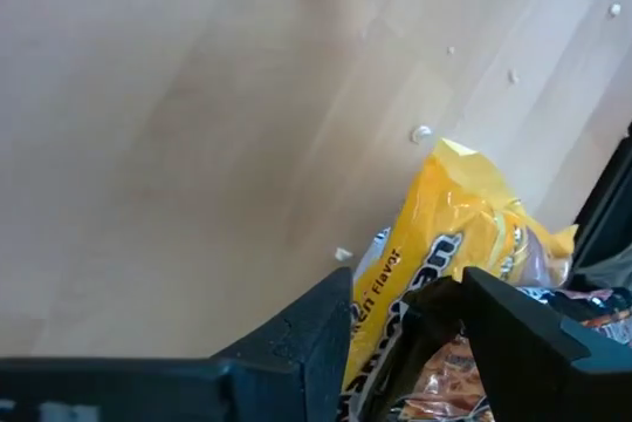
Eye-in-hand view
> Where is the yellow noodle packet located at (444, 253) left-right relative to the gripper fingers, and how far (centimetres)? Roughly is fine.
Right: 1 cm.
